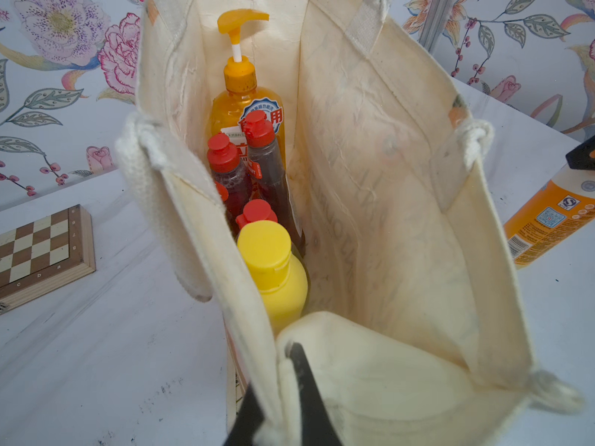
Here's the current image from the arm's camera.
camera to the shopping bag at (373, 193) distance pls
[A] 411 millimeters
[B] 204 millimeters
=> B
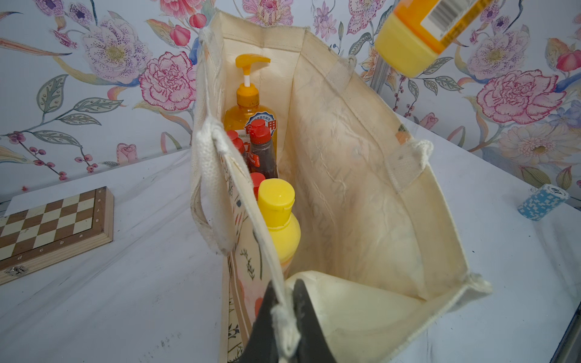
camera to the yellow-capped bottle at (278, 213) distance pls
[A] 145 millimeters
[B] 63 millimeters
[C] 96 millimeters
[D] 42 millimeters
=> A
